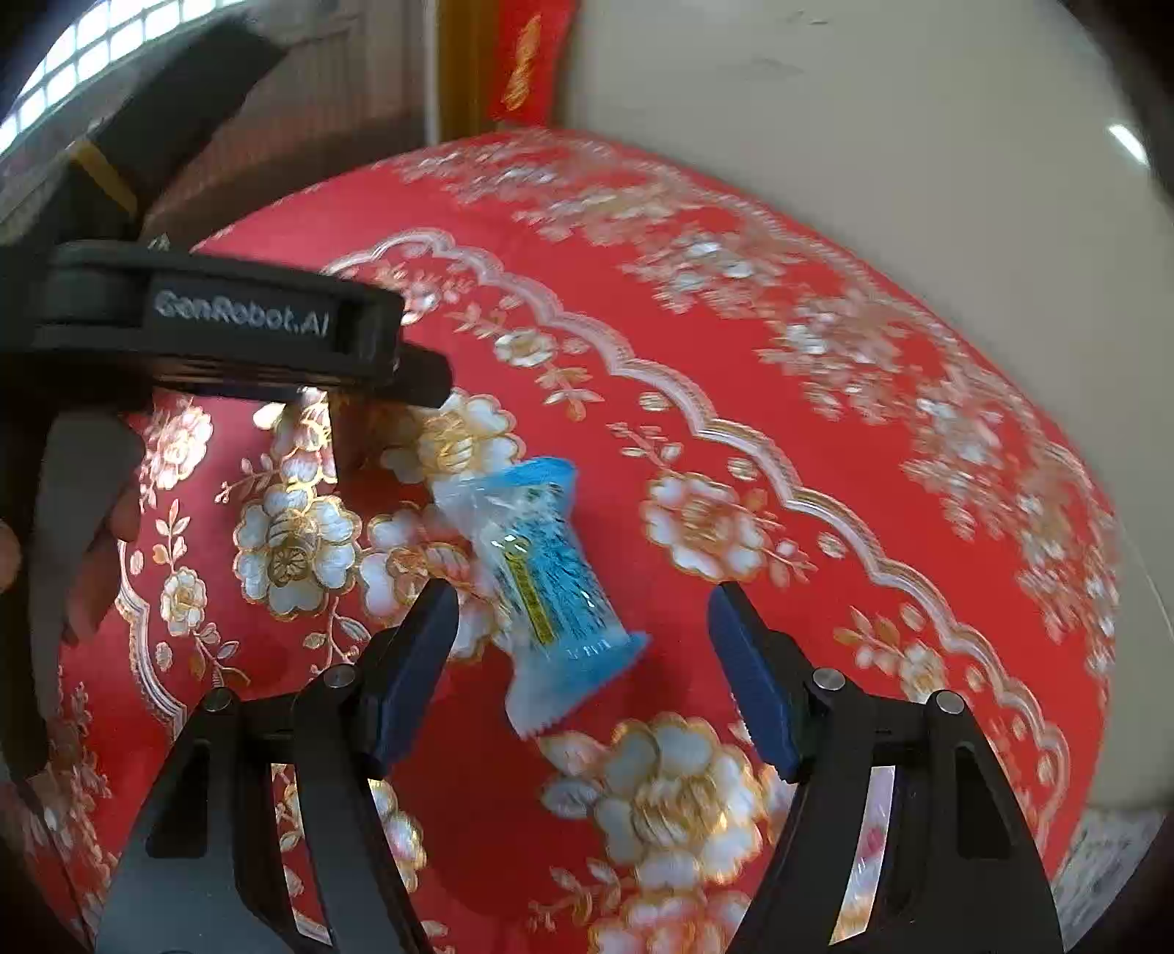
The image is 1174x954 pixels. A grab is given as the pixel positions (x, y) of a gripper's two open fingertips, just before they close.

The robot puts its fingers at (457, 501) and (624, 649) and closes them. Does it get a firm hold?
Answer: No

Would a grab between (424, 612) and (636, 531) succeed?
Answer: Yes

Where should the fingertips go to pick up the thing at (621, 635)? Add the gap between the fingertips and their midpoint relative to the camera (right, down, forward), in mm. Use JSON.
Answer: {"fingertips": [[461, 608], [616, 566]], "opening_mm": 52, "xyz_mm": [-13, 35, 141]}

